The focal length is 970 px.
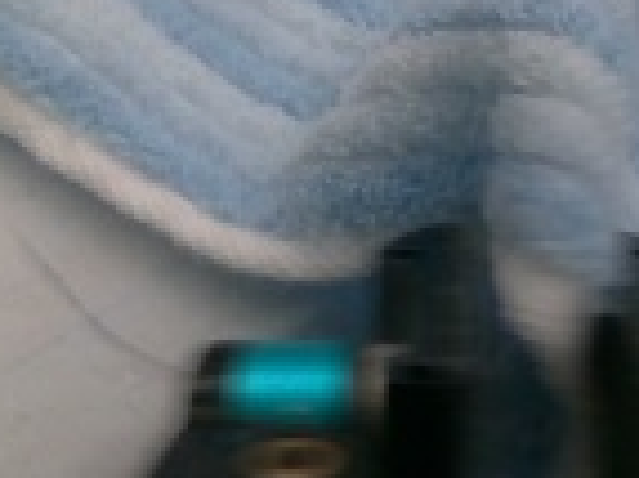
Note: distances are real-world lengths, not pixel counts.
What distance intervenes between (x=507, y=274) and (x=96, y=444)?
0.160 feet

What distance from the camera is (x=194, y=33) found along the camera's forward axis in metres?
0.124

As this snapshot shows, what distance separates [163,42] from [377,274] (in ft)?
0.151

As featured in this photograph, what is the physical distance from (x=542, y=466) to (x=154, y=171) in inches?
2.00

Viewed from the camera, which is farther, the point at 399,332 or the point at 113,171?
the point at 113,171

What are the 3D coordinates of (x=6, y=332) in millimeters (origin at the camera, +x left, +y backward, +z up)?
(36, -116, -11)

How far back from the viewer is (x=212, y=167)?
10.8 cm

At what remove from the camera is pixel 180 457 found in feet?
0.240

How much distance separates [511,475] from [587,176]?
3.2cm

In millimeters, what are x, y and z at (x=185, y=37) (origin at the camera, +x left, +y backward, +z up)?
(16, -124, 25)

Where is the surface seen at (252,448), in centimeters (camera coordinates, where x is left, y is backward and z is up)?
(0.5, -7.0, -1.5)

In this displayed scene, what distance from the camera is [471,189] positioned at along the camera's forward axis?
0.105 m

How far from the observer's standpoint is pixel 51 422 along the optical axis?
11.1 centimetres

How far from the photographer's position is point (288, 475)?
67 mm

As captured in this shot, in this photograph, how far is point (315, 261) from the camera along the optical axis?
100mm

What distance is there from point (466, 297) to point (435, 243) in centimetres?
1.1

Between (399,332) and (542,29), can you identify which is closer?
(399,332)

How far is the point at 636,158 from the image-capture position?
11.7 centimetres

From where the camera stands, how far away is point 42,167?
0.371ft

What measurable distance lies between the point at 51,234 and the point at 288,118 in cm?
3.3
